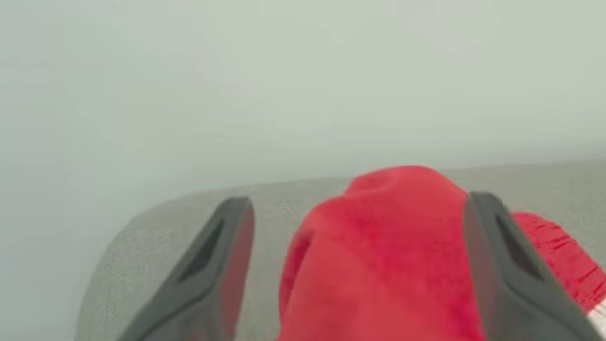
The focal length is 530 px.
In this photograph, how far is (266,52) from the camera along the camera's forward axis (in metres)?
0.490

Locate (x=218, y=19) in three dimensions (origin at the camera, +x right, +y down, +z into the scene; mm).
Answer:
(-71, -128, 467)

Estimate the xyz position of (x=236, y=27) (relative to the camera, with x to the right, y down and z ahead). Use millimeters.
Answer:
(-56, -123, 473)

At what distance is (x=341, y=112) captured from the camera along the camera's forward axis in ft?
1.758

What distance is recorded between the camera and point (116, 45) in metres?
0.473

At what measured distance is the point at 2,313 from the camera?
654 mm

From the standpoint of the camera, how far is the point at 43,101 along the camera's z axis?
49.7 centimetres

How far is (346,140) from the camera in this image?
1.827 ft

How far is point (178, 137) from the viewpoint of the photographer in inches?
21.04

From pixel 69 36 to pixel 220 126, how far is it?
5.95 inches

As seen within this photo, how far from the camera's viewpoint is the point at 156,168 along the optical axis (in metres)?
0.555

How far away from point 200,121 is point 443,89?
24.1 cm

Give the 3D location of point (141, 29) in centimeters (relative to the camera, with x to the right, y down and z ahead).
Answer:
(-13.6, -11.9, 46.6)

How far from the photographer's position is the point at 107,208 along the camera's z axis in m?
0.578

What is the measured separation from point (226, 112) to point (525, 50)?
294mm

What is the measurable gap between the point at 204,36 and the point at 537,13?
0.992 ft
